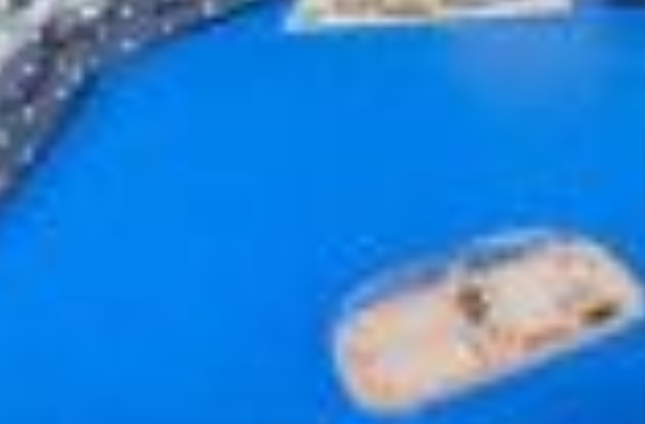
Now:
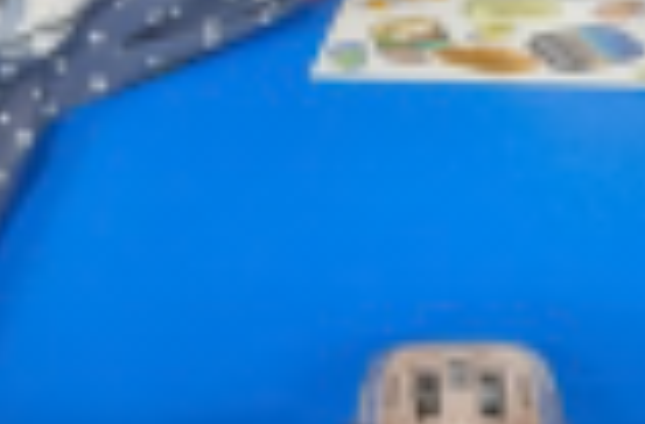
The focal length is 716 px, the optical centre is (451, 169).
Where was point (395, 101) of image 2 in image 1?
[340, 38]
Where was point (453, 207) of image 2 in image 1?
[369, 89]
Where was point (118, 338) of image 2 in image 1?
[141, 173]
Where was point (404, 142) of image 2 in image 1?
[342, 59]
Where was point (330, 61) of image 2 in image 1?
[296, 20]
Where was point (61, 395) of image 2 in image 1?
[100, 205]
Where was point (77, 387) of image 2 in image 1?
[111, 200]
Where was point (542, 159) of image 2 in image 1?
[437, 60]
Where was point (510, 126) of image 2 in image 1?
[418, 45]
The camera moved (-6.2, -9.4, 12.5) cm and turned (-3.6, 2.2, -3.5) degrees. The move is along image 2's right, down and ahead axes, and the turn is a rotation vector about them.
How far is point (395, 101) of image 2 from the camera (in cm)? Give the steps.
In image 1: (340, 38)
Lens distortion: small
Corrected for the turn = (340, 38) rotated by (3.6, -2.2, 3.5) degrees = (320, -18)
Disparity in y = -18 - 101 = -119 px
Pixels from centre = -18 - 169 = -187 px
Depth = (focal length * move down - pixels from centre * move ahead) / disparity = (716 * (-9.4) - (-187) * 12.5) / (-119) = (-6730.4 - (-2337.5)) / (-119) = -4392.9 / (-119) = 36.9 cm
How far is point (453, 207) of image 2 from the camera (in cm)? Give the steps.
In image 1: (369, 89)
Lens distortion: small
Corrected for the turn = (369, 89) rotated by (3.6, -2.2, 3.5) degrees = (347, 37)
Disparity in y = 37 - 207 = -170 px
Pixels from centre = 37 - 169 = -132 px
Depth = (focal length * move down - pixels from centre * move ahead) / disparity = (716 * (-9.4) - (-132) * 12.5) / (-170) = (-6730.4 - (-1650)) / (-170) = -5080.4 / (-170) = 29.9 cm
